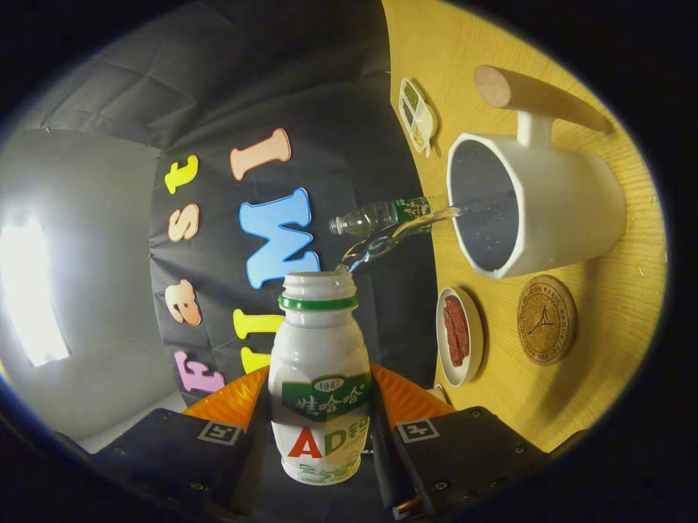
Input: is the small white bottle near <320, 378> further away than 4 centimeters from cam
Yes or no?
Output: yes
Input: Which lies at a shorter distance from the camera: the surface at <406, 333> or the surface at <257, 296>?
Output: the surface at <406, 333>
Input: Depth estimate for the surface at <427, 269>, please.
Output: 66.8 centimeters
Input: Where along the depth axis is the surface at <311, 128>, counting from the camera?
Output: 77.9 centimeters
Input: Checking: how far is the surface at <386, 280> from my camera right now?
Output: 68.8 centimeters
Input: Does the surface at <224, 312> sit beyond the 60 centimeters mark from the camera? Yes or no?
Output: yes
